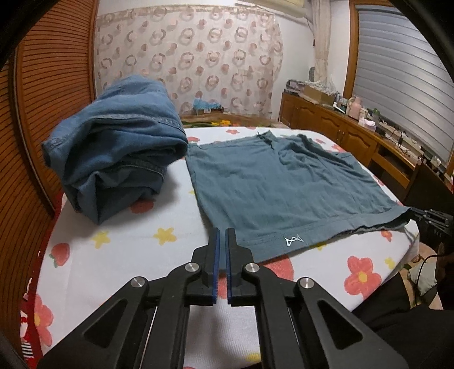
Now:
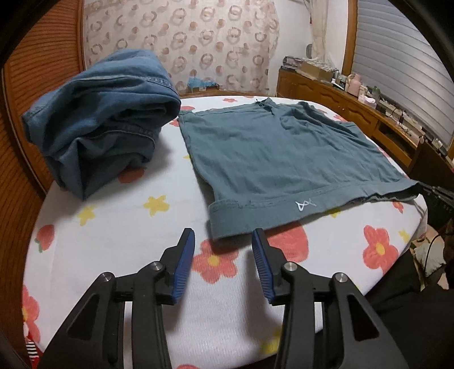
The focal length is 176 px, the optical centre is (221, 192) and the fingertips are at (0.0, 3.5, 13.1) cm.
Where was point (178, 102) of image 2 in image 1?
[185, 144]
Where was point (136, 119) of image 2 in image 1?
[148, 156]
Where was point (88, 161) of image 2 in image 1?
[102, 189]
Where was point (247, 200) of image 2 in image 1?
[241, 238]
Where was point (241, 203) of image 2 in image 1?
[237, 239]
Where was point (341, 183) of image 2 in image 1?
[330, 218]
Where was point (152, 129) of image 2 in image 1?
[162, 165]
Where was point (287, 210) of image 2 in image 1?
[276, 246]
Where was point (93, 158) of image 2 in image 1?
[107, 188]
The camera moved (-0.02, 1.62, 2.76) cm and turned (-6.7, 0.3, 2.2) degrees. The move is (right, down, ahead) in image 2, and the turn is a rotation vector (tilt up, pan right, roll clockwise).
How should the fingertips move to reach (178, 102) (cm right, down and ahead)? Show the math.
In image 1: (185, 144)
Lens distortion: too large to triangulate
Depth by eye ≈ 16.5 cm
Right of the camera ≈ -4.6 cm
Down from the camera ≈ -9.5 cm
From the fingertips = (right, down, depth) − fingertips = (-4.6, -9.5, 16.5) − (0.0, 3.5, 13.1) = (-4.6, -13.0, 3.4) cm
Is that point where the fingertips would close? no
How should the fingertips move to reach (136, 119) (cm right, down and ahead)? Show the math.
In image 1: (148, 156)
Lens distortion: too large to triangulate
Depth by eye ≈ 15.3 cm
Right of the camera ≈ -8.7 cm
Down from the camera ≈ -7.5 cm
From the fingertips = (right, down, depth) − fingertips = (-8.7, -7.5, 15.3) − (0.0, 3.5, 13.1) = (-8.7, -11.0, 2.2) cm
Is that point where the fingertips would close? no
